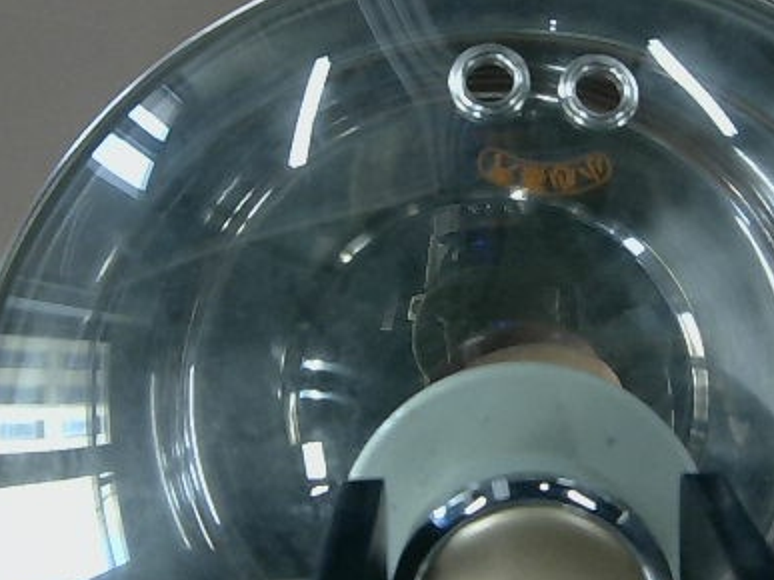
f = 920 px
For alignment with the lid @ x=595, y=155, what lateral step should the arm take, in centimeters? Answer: right: 2.6
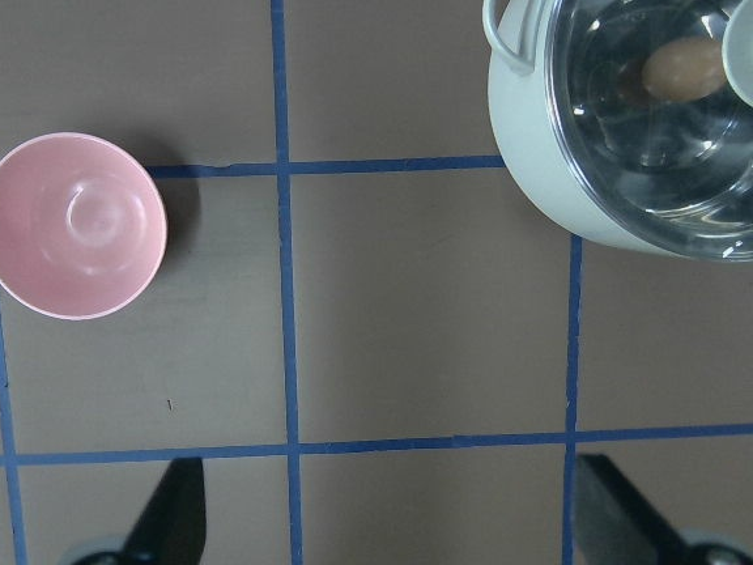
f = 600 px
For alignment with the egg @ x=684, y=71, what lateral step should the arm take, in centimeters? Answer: right: 22.2
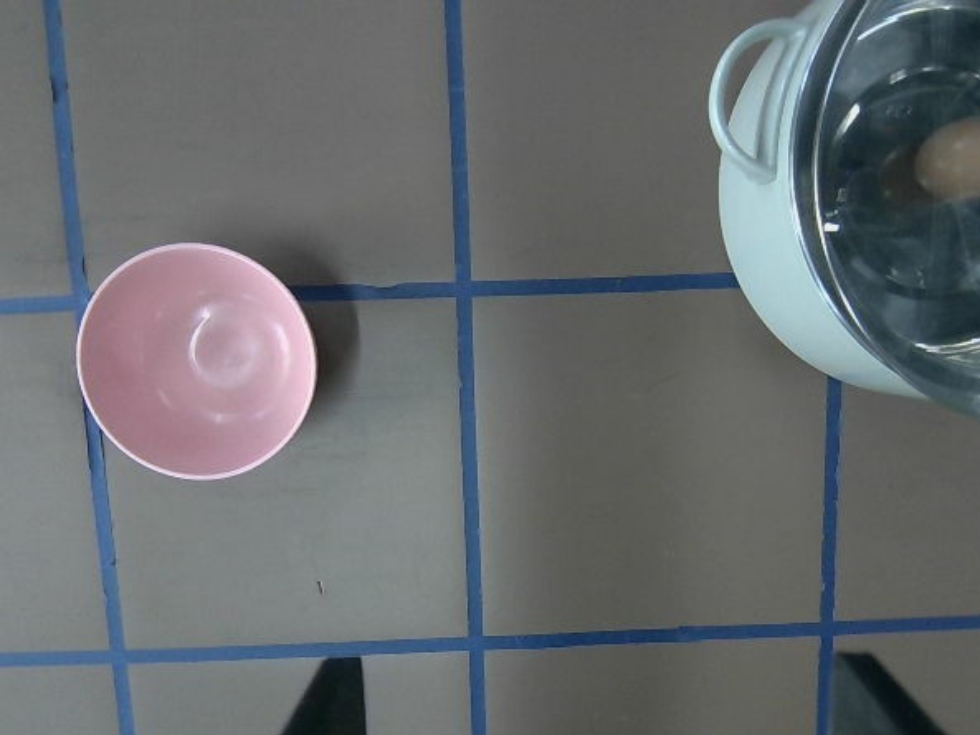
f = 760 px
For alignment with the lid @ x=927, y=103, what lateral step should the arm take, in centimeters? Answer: right: 21.3
